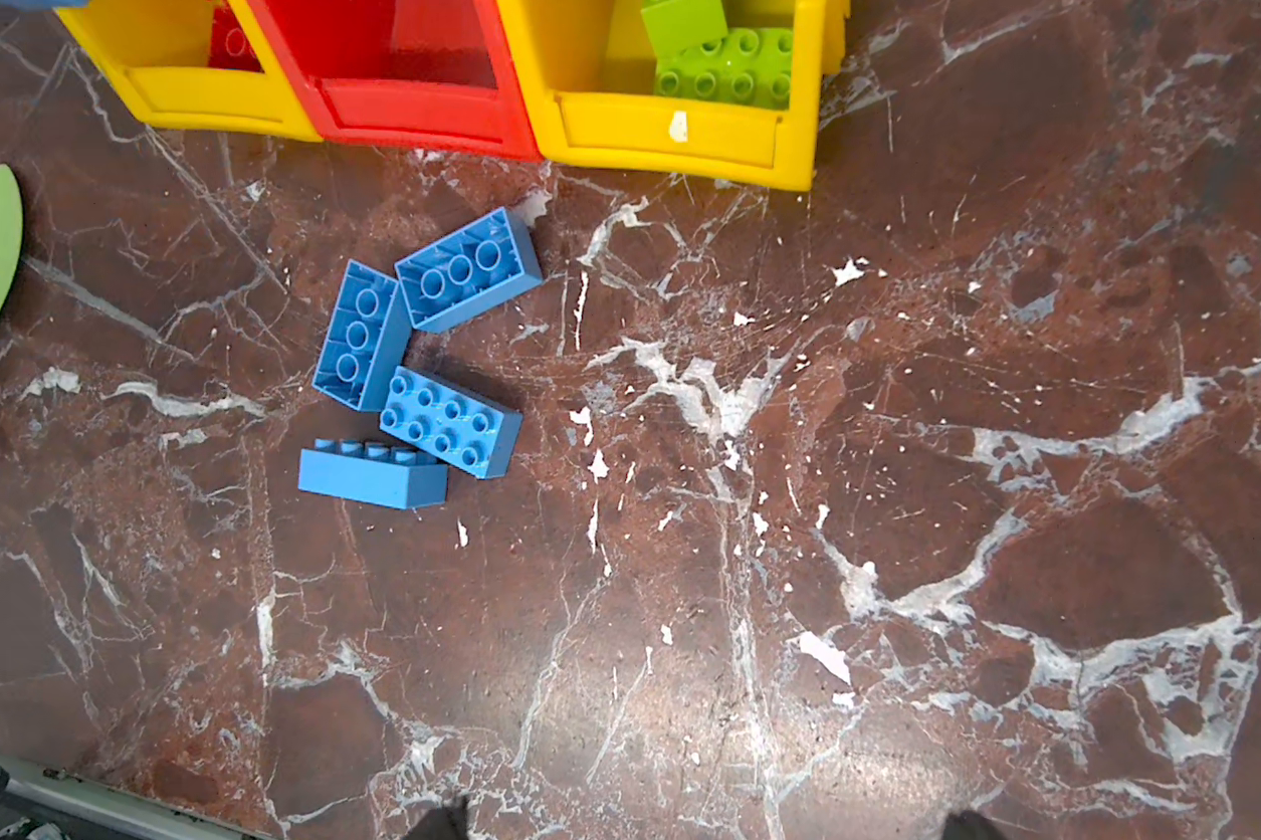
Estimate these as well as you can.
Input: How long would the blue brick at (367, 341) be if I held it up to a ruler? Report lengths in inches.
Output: Around 2.6 inches
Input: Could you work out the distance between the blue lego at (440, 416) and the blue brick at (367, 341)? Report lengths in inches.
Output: Around 2.1 inches
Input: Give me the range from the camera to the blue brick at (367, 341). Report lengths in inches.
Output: Around 13.3 inches
